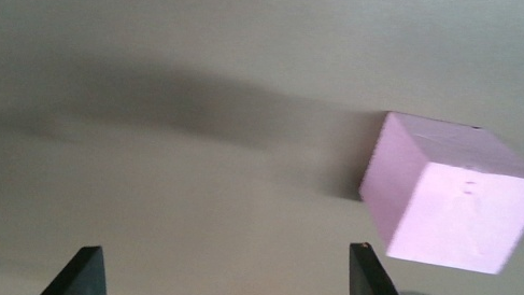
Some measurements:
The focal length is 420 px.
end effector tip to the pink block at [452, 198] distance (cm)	11.7
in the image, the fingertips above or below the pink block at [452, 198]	below
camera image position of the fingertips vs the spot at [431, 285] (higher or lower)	higher
